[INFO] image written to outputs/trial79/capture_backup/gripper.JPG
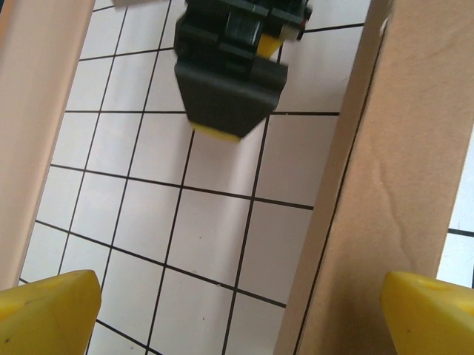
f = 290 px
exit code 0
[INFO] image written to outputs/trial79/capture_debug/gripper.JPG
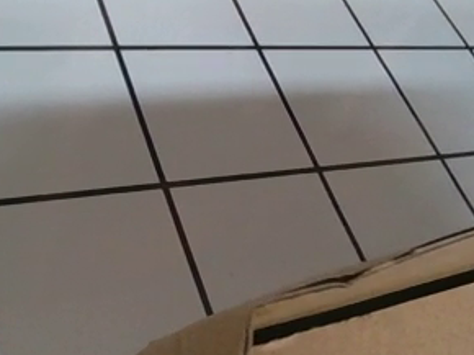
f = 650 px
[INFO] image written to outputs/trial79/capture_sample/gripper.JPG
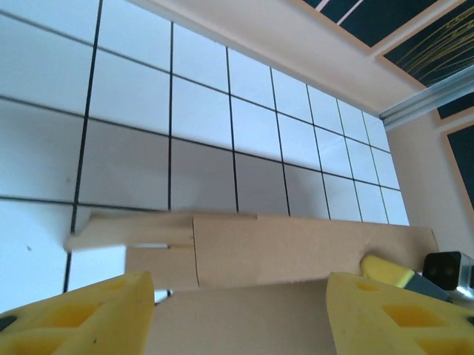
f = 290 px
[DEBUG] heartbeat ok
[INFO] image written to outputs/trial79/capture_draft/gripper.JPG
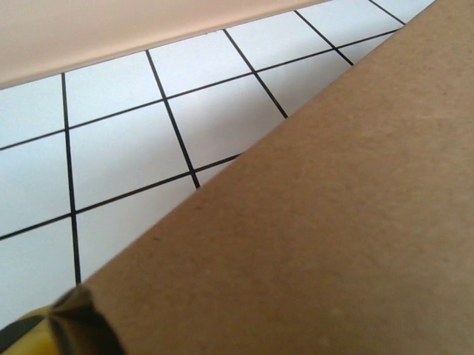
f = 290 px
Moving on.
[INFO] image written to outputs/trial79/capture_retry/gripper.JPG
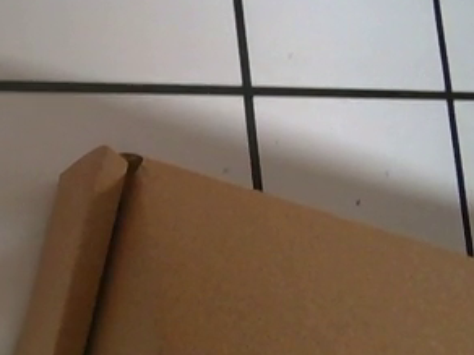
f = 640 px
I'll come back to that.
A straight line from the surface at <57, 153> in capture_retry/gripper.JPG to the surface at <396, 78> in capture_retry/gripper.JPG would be 14.6 cm long.
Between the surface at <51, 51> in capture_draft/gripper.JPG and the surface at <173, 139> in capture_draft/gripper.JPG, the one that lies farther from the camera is the surface at <51, 51> in capture_draft/gripper.JPG.
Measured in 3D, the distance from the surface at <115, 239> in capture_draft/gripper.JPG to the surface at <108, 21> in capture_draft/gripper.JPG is 27.8 cm.
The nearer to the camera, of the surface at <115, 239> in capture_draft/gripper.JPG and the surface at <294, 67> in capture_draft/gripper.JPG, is the surface at <115, 239> in capture_draft/gripper.JPG.
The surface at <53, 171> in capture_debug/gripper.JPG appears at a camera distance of 32.0 cm.
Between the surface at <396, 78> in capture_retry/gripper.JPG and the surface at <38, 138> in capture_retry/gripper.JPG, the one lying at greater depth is the surface at <396, 78> in capture_retry/gripper.JPG.
